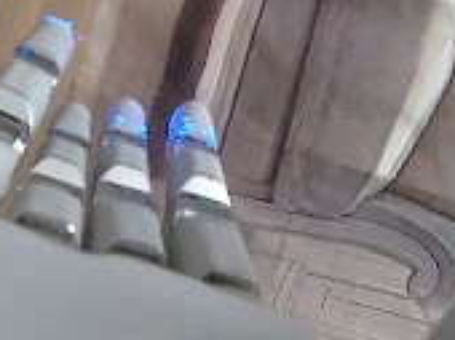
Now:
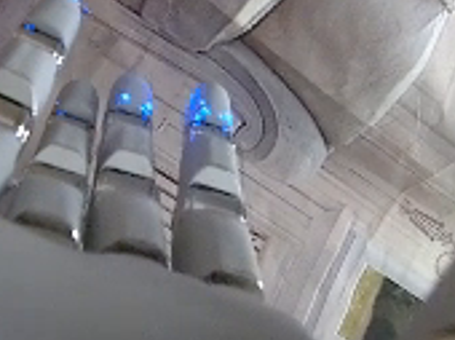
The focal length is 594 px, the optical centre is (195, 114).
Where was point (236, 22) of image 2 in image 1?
[378, 175]
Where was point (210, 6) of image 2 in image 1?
[343, 169]
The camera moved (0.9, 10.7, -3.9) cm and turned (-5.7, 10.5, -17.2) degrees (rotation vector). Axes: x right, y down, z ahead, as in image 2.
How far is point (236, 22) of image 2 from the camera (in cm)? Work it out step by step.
Same point in image 1: (378, 175)
Lens distortion: small, but non-square pixels can throw off triangulation
Estimated depth: about 56.2 cm
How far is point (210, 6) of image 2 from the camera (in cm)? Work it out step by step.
Same point in image 1: (343, 169)
Lens distortion: small, but non-square pixels can throw off triangulation
Estimated depth: about 55.5 cm
